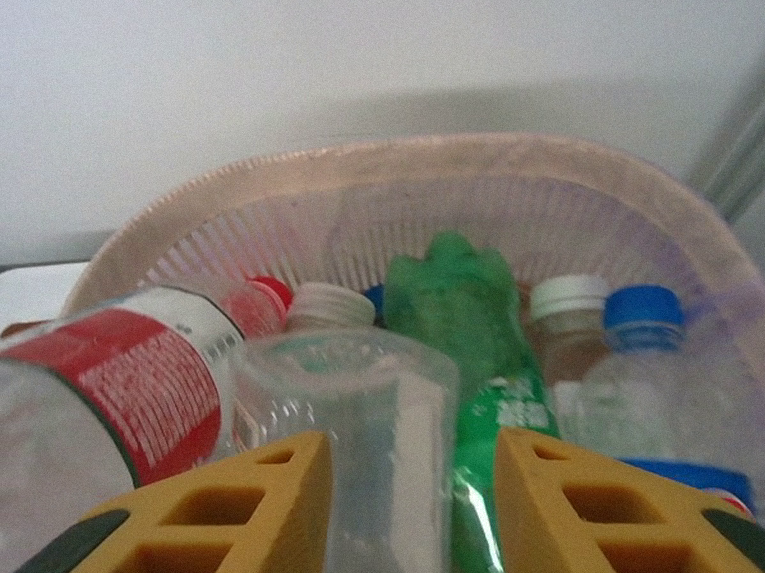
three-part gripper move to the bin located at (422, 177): 0 cm right, 1 cm up, 16 cm forward
